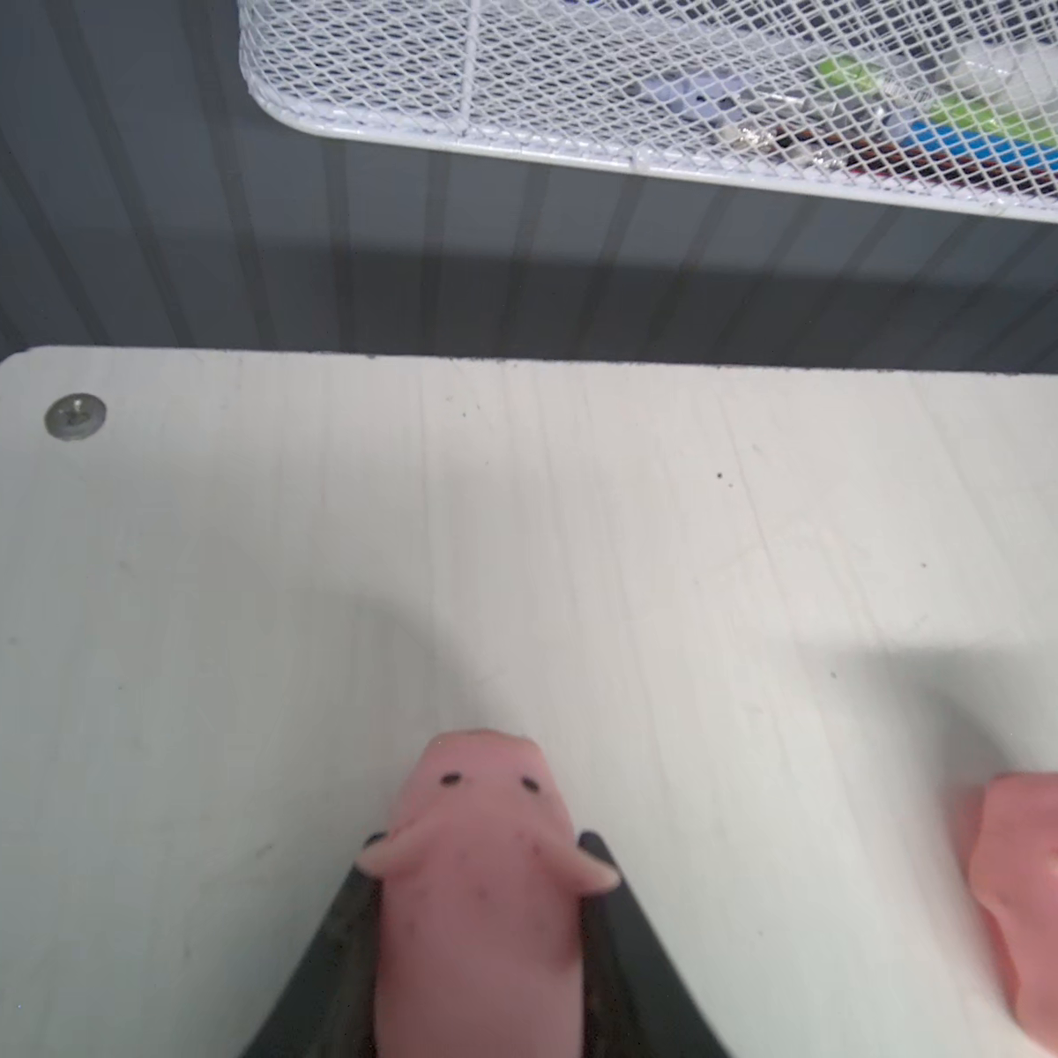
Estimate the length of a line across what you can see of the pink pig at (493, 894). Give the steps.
True size ≈ 2.9 cm
Edges: (382, 894), (595, 894)
Apparent size = 595 - 382 = 213 px
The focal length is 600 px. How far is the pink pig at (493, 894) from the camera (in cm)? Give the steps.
Distance from the camera = focal length × true size / apparent size = 600 × 2.9 / 213 = 8.2 cm
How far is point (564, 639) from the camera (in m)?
0.123
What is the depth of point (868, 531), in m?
0.146
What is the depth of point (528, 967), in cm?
8.1
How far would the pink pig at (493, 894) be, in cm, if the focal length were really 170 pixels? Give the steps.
Distance from the camera = focal length × true size / apparent size = 170 × 2.9 / 213 = 2.3 cm
